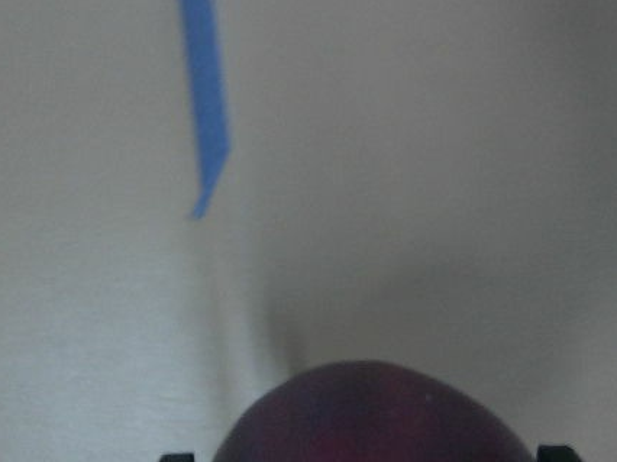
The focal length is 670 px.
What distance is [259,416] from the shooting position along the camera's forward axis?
14.5cm

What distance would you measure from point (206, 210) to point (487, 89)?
9.6cm

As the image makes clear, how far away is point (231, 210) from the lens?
21.2 centimetres

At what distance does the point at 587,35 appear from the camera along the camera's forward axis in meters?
0.208

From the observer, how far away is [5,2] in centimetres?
21.1

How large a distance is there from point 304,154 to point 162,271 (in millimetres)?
58

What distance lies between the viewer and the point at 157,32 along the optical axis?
0.690 ft

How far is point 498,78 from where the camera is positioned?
0.209m

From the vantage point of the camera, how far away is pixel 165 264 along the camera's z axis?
21.4 centimetres

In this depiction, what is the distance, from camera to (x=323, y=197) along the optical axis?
0.212 meters

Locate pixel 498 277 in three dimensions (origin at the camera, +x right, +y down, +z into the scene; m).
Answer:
(0.060, 0.015, 0.212)

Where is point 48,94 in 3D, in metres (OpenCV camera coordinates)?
(-0.082, -0.043, 0.212)

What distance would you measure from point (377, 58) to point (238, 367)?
0.107 meters

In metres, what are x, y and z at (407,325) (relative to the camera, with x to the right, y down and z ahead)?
(0.031, 0.030, 0.213)

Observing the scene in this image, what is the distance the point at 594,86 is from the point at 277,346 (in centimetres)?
12.8

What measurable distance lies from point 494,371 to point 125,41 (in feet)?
0.511

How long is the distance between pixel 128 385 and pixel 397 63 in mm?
133

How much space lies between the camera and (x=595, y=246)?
211mm
